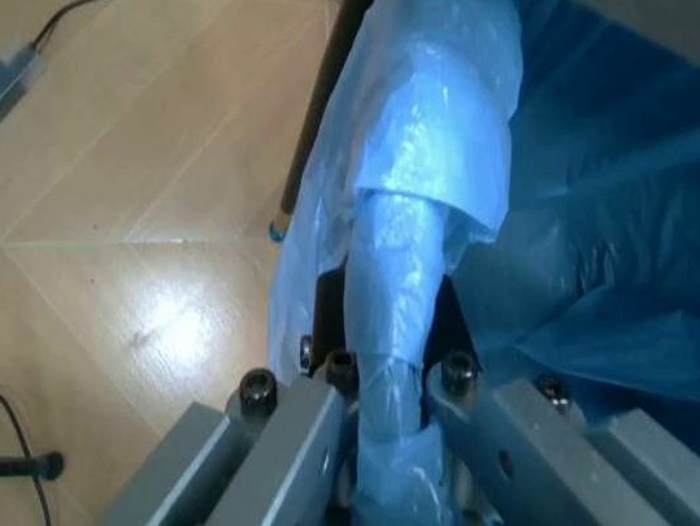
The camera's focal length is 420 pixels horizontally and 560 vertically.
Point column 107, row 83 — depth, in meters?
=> 0.786 m
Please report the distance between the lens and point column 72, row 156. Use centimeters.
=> 75.3 cm
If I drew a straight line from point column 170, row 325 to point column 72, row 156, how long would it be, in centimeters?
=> 29.4 cm
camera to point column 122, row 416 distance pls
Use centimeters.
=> 71.5 cm
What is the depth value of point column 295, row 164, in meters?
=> 0.633 m
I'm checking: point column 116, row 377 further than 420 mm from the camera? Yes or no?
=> Yes
